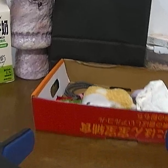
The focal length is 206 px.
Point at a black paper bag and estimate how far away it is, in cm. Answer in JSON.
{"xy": [101, 16], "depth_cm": 51.2}
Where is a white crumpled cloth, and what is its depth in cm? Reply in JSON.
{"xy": [156, 98], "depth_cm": 40.6}
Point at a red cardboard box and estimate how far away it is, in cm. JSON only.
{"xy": [117, 122], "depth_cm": 33.6}
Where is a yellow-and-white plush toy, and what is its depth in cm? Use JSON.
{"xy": [107, 96], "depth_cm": 39.3}
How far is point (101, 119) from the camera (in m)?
0.336
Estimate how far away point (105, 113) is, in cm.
33.0
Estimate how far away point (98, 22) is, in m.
0.518
